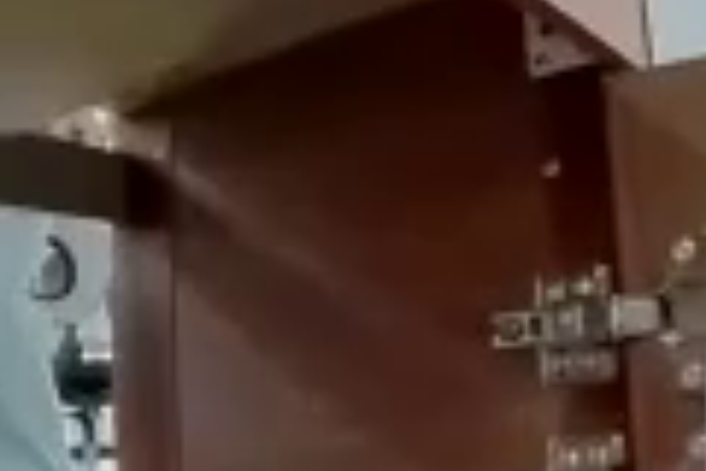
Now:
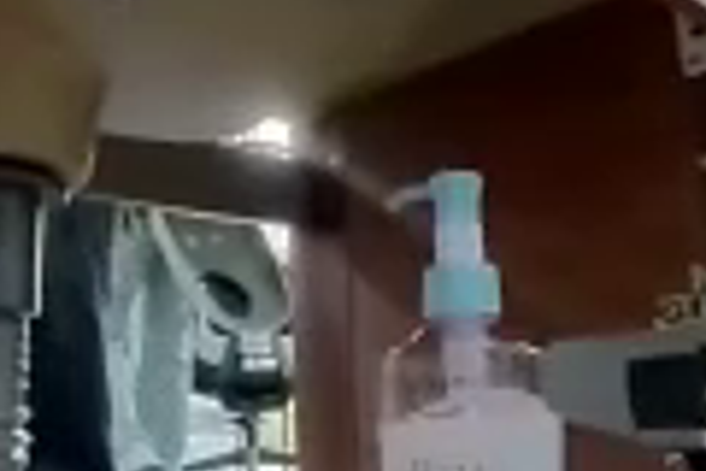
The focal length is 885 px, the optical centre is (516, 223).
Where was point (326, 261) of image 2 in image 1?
[148, 264]
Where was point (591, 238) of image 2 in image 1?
[425, 247]
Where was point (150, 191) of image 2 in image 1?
out of view
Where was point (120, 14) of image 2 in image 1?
out of view
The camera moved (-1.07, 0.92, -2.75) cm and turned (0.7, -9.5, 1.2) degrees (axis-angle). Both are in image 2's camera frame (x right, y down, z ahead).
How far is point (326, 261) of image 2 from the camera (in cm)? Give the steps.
Same point in image 1: (148, 264)
Lens distortion: too large to triangulate
Depth by eye ≈ 61.3 cm
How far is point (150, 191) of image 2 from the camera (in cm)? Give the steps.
Same point in image 1: out of view, so can't triangulate
Depth by eye ≈ 52.8 cm
